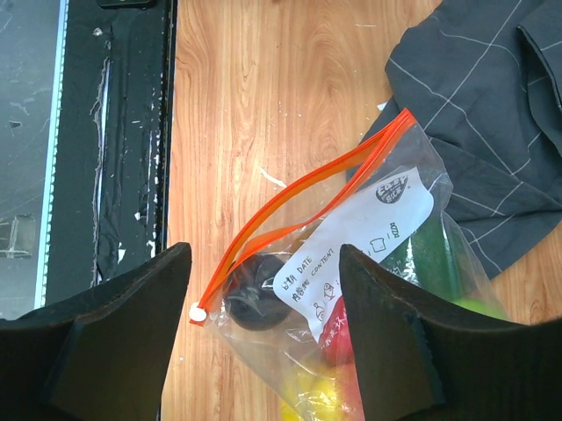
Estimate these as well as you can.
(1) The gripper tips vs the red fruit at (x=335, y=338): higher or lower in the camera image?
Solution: Higher.
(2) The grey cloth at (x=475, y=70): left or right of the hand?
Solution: Right.
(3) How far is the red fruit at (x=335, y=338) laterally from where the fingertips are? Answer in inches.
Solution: Right 1.7 inches.
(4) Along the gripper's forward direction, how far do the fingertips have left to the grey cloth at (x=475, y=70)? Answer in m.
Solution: 0.213 metres.
